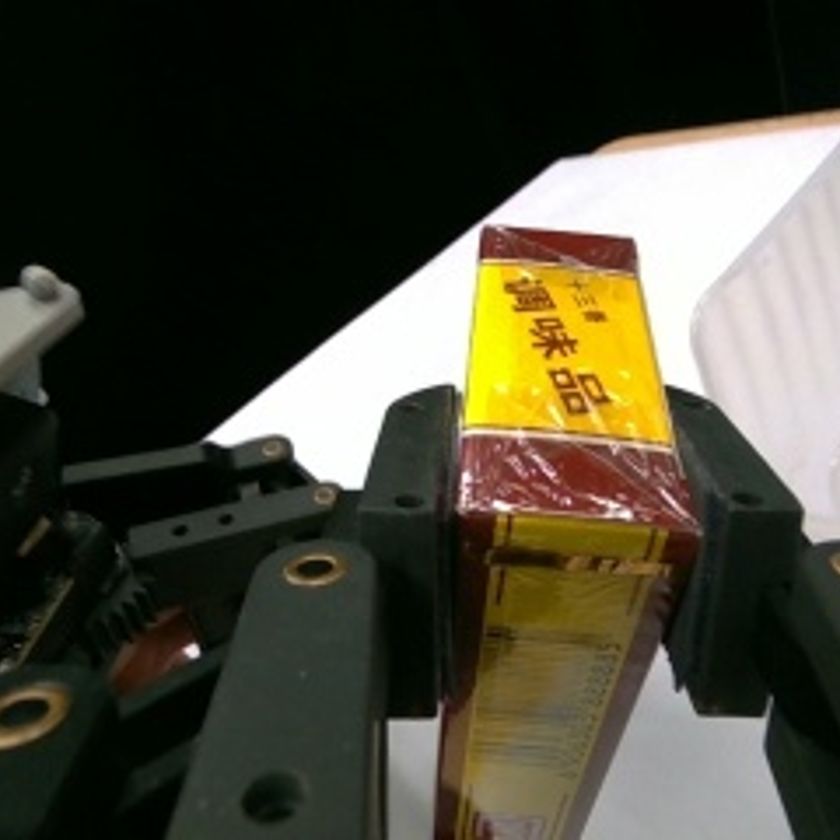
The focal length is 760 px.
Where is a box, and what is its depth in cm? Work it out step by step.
Pixel: (579, 533)
Opposite edges: (461, 531), (695, 545)
Span in the image = sqrt((695 - 461)**2 + (545 - 531)**2) = 234 px
True span ~ 2.4 cm
Distance from the camera = focal length * true span / span in the image = 760 * 2.4 / 234 = 7.8 cm
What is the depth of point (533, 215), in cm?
56.1
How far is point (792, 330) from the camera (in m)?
0.21
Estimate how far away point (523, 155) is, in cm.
138.1
